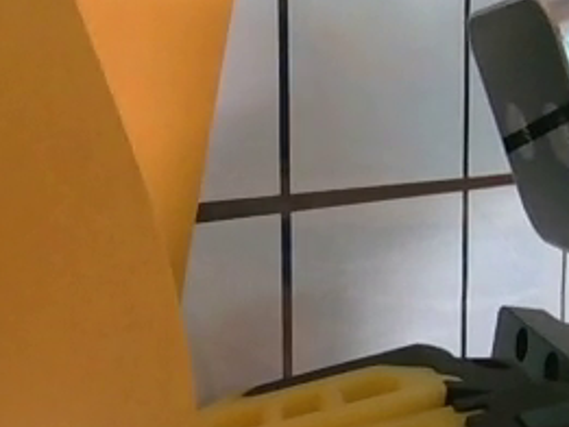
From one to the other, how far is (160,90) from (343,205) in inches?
2.88

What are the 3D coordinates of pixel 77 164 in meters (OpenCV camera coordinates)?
(-0.019, -0.005, 0.078)

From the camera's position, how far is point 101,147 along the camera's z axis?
2.97 inches

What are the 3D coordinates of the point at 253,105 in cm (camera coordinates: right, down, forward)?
(-0.7, -2.2, 18.2)

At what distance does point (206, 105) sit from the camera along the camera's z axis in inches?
6.53

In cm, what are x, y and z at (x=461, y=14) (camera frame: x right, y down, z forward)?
(5.0, -5.8, 27.0)

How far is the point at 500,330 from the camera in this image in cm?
18.8

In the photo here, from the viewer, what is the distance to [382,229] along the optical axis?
0.232m

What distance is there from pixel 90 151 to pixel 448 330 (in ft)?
0.682

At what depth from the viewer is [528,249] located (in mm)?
328

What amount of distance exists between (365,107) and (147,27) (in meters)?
0.083

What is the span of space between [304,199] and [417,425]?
77 mm

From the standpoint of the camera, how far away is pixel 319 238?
205 mm

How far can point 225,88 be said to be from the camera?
17.3 cm

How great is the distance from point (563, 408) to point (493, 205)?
174 millimetres

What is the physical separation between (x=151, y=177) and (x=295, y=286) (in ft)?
0.184

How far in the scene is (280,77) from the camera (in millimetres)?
190

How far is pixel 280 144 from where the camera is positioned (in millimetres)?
191
